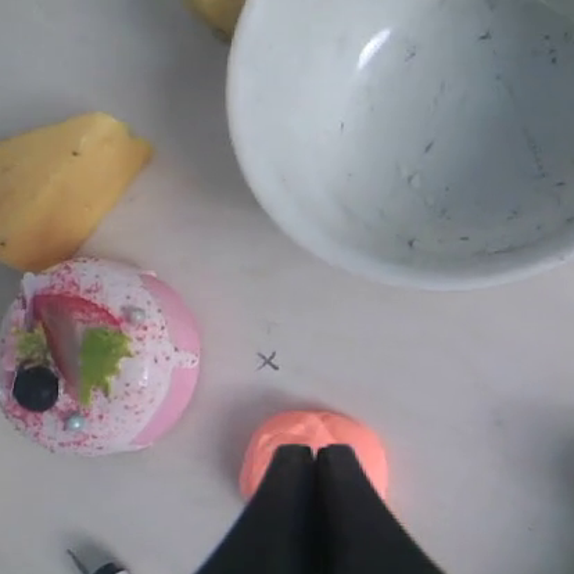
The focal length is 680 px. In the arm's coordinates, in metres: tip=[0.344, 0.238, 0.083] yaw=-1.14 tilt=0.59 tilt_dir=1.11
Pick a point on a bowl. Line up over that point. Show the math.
Bowl: pixel (438, 144)
Spot straight below the gripper: (433, 442)
Offset right in the picture ~ 0.001 m
Offset up in the picture ~ 0.096 m
Picture right, in the arm's axes = (cos(yaw), sin(yaw)) = (cos(-1.14), sin(-1.14)) = (0.418, -0.909)
Picture up, in the arm's axes = (-sin(yaw), cos(yaw)) = (0.909, 0.418)
Move = offset right * picture right + offset up * picture up = 0.001 * (0.418, -0.909) + 0.096 * (0.909, 0.418) = (0.088, 0.039) m
New position = tip + move = (0.344, 0.238) + (0.088, 0.039) = (0.432, 0.277) m
Distance to move = sqrt(0.088**2 + 0.039**2) = 0.096 m
Lined up before the move (within 0.02 m)? 0.096 >= 0.02, so no
